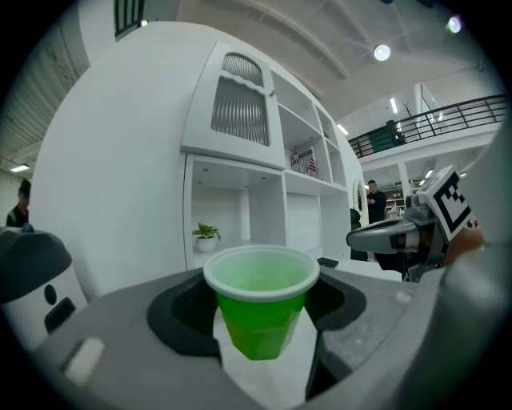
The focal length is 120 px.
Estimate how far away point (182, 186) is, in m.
0.213
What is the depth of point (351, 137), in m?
2.697
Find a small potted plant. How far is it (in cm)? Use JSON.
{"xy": [206, 241], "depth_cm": 32.1}
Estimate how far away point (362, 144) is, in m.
2.630
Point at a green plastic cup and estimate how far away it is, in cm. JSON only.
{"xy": [260, 283], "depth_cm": 10.7}
